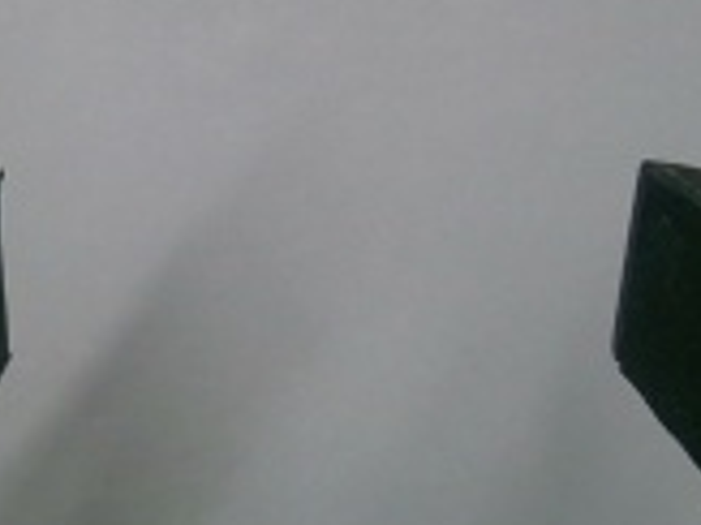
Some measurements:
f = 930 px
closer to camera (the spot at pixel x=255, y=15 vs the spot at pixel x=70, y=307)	spot at pixel x=70, y=307
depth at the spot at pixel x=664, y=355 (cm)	10.4
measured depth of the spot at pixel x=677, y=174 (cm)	10.2
